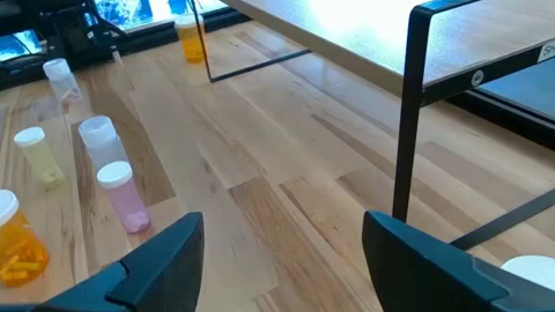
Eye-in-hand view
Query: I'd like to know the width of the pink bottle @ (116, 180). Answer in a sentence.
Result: It measures about 0.023 meters.
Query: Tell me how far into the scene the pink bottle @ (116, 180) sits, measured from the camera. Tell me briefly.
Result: Approximately 0.288 meters.
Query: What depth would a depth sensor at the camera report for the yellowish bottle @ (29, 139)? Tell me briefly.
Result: Close to 0.362 meters.
